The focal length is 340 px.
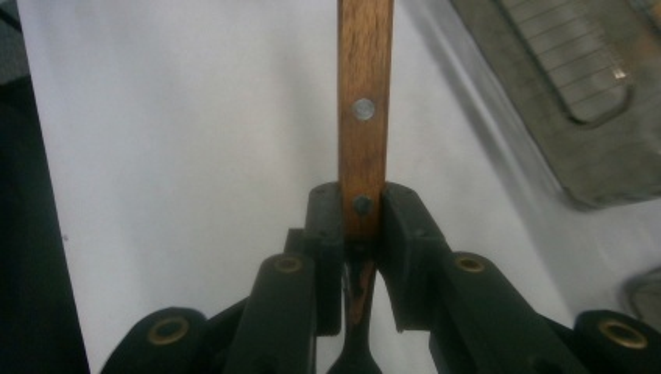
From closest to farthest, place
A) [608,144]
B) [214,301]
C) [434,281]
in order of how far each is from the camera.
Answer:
[434,281] < [608,144] < [214,301]

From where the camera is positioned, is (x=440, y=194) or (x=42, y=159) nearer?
(x=440, y=194)

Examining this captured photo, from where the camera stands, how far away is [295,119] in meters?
0.180

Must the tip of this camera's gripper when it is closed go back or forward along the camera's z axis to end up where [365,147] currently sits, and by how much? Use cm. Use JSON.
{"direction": "back", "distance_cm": 3.0}

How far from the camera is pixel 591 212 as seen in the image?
0.519 ft

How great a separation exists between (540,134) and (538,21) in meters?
0.051

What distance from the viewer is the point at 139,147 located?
182 mm

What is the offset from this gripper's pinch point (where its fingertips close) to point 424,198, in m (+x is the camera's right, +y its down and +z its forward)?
(0.038, -0.001, 0.054)

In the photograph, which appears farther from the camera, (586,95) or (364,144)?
(586,95)

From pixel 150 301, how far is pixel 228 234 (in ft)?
0.163

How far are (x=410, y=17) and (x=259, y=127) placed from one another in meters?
0.103

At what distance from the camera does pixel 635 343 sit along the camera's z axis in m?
0.053

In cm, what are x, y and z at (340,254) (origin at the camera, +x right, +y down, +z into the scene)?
(0.2, 1.5, 7.3)

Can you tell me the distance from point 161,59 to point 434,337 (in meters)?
0.199

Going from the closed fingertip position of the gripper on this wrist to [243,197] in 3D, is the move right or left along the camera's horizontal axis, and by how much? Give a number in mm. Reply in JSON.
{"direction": "left", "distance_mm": 53}

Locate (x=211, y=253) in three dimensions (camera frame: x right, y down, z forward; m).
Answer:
(-0.059, 0.033, 0.168)

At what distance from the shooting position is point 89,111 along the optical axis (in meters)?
0.189

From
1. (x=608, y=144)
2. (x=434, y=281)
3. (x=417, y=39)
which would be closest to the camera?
(x=434, y=281)

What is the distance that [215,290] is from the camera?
0.164 metres

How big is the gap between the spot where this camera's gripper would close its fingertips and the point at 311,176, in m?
0.064

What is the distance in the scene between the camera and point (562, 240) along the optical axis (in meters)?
0.157

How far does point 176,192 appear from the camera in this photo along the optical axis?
175 mm

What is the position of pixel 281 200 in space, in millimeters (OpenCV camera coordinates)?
(-24, 7, 171)

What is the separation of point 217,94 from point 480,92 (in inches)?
5.52

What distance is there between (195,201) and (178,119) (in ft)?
0.157

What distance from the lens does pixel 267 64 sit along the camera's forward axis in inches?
7.37

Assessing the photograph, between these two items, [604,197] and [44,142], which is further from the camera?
[44,142]
